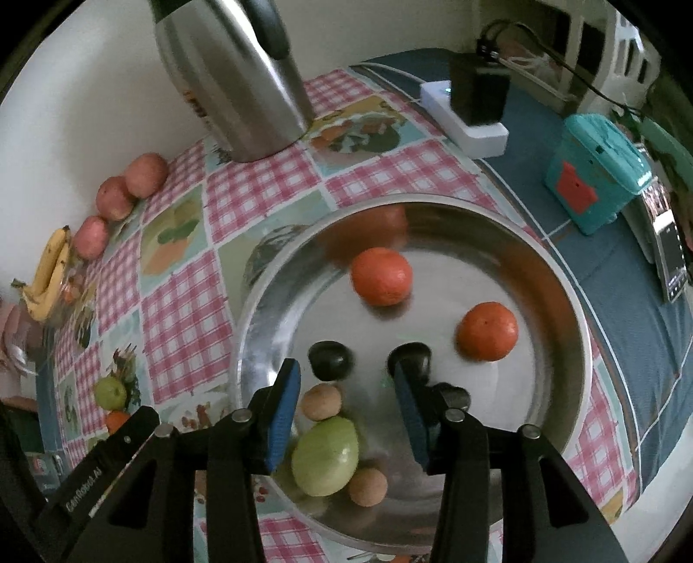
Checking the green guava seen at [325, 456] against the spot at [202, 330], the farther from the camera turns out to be the spot at [202, 330].
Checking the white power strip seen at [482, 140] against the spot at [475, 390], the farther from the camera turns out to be the white power strip seen at [482, 140].
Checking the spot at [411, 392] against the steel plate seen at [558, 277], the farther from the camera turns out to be the steel plate seen at [558, 277].
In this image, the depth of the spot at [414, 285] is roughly 18.2 centimeters.
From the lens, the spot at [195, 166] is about 30.2 centimeters away.
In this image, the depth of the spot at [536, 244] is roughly 13.8 centimeters.
